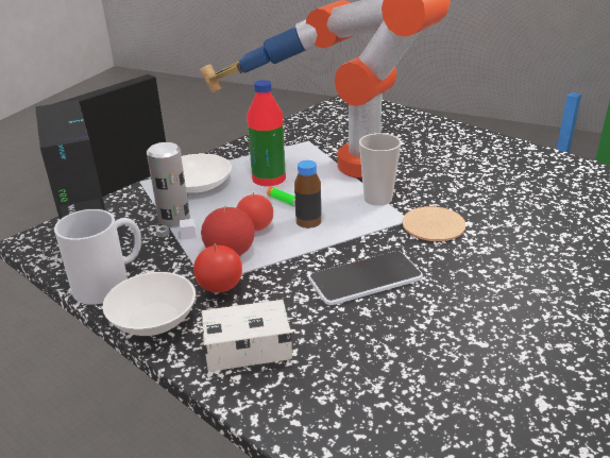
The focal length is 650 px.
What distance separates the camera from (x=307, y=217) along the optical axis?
1061 mm

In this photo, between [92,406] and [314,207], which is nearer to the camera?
[314,207]

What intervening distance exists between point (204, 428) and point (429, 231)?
3.090ft

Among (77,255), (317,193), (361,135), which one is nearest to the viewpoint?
(77,255)

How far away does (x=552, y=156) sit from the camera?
1.28m

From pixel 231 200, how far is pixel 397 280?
14.56 inches

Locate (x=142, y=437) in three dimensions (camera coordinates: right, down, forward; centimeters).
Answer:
(-41.6, 53.5, 166.8)

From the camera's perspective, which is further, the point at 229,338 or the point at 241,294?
the point at 241,294

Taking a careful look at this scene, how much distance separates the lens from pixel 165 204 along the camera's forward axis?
3.480 ft

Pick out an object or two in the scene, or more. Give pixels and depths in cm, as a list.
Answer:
- cube (187,229): 104.6 cm
- coaster (434,223): 106.6 cm
- box (247,335): 78.9 cm

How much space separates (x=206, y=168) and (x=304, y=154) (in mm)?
200

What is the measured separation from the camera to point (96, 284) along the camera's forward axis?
90.5 cm

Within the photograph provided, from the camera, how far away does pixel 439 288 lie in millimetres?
929

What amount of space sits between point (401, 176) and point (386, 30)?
0.927 ft

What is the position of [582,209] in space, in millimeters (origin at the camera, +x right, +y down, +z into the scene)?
(476, -33, 1101)

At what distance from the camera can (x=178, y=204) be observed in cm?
106.6

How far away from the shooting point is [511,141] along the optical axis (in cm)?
133.9

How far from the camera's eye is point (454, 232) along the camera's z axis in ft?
3.42
